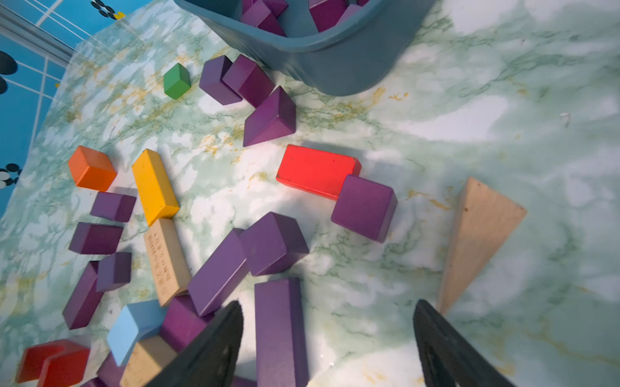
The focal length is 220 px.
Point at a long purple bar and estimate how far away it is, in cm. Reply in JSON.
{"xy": [85, 299], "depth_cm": 22.0}
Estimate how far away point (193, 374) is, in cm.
6.2
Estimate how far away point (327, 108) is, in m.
0.185
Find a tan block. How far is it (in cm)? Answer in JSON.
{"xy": [169, 263], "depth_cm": 18.8}
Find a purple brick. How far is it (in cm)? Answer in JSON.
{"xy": [366, 202], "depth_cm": 12.3}
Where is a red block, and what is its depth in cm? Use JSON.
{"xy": [313, 171], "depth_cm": 15.8}
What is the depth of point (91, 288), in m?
0.221
